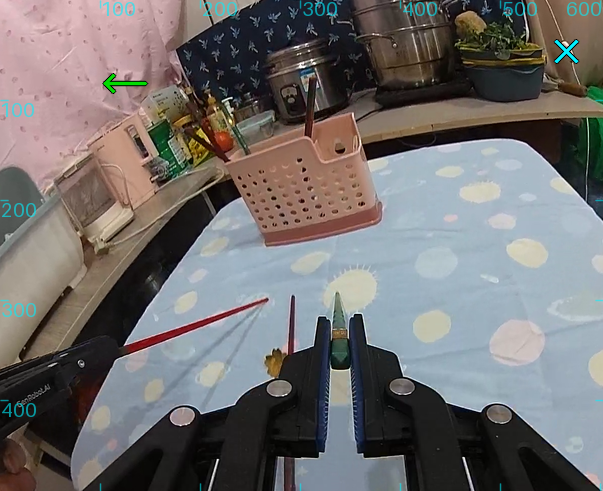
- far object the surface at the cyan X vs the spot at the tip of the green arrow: The spot at the tip of the green arrow
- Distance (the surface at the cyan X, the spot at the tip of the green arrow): 1.47 m
